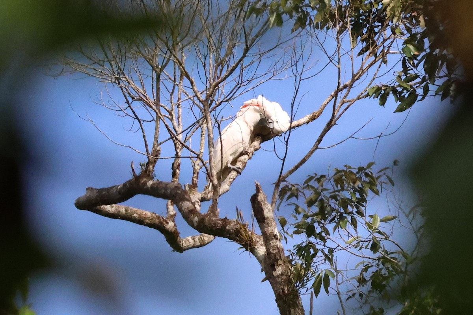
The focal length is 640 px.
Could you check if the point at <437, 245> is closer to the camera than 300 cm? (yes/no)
yes
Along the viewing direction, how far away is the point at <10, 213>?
138 cm
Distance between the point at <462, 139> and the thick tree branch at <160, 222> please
179 cm
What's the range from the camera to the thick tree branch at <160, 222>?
288 cm
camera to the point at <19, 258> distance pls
138 cm
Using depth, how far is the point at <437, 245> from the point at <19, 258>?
88 cm
